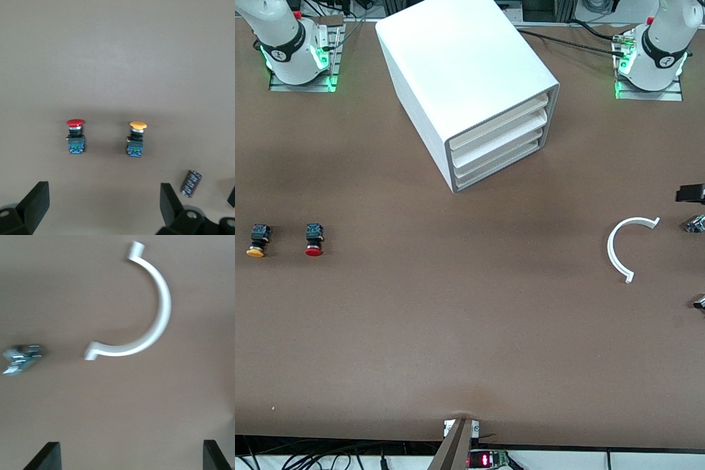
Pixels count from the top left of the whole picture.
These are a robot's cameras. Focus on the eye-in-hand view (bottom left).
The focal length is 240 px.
The off-center distance of the white curved strip seen at 164,309 from the gripper centerline is 36 millimeters right.
The distance from the camera to the white curved strip seen at 164,309 is 387 millimeters.
